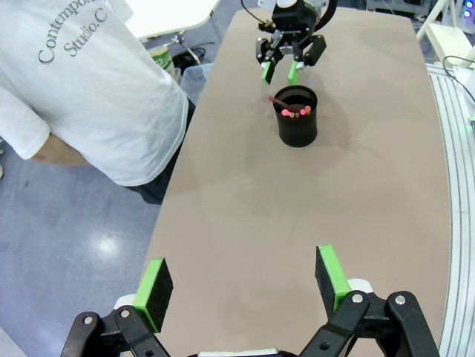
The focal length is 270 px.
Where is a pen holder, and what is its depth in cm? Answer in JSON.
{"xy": [297, 132], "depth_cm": 49.8}
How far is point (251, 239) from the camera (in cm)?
49.7
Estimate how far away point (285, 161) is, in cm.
54.4
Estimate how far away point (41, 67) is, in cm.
40.4
